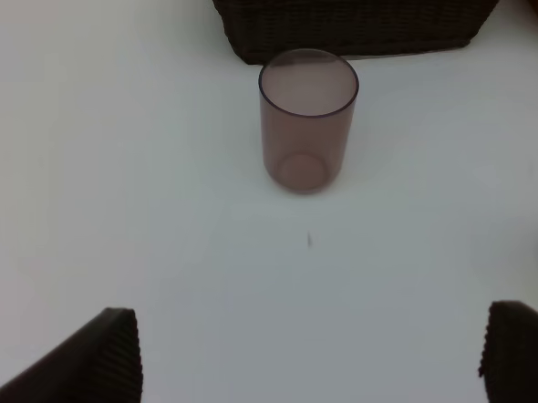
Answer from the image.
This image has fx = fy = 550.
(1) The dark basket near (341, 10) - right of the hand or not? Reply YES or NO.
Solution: YES.
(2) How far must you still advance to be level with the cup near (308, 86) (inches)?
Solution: 11.5
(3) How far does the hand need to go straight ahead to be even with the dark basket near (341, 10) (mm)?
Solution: 394
